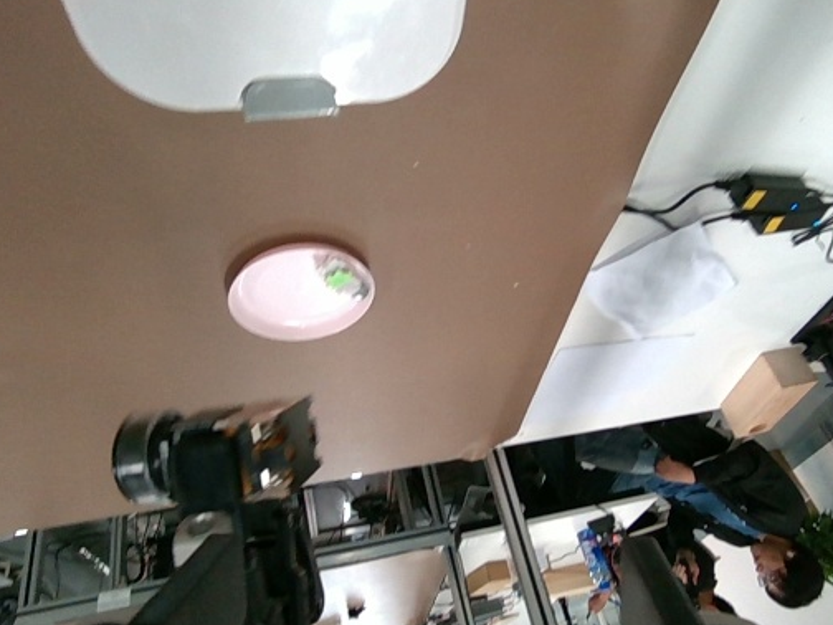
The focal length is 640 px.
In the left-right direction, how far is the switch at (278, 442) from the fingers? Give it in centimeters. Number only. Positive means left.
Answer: 8.3
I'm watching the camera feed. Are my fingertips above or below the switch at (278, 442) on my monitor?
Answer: below
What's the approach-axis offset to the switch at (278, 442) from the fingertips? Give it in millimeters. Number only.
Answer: 143
